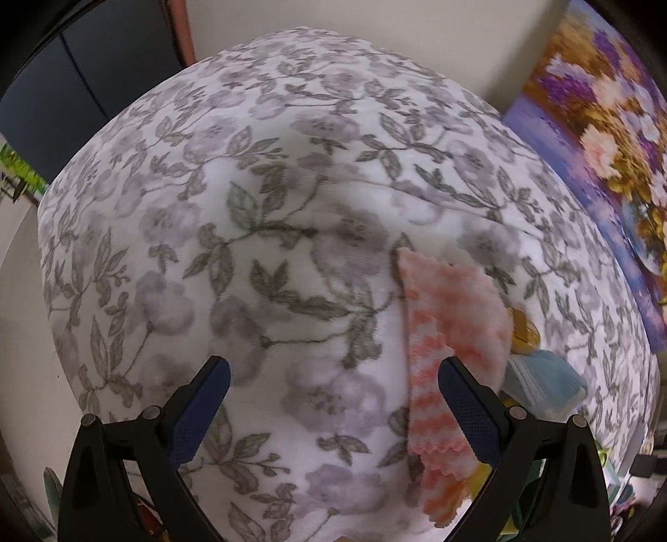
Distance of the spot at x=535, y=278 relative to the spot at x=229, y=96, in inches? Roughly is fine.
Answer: 17 inches
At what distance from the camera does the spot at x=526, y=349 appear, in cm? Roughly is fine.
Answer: 15 centimeters
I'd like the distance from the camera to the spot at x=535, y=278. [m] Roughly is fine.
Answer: 0.20 meters
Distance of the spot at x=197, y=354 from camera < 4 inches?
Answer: nope
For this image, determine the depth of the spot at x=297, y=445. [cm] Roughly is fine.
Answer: 15 centimeters
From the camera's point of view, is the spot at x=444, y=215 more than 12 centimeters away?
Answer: yep
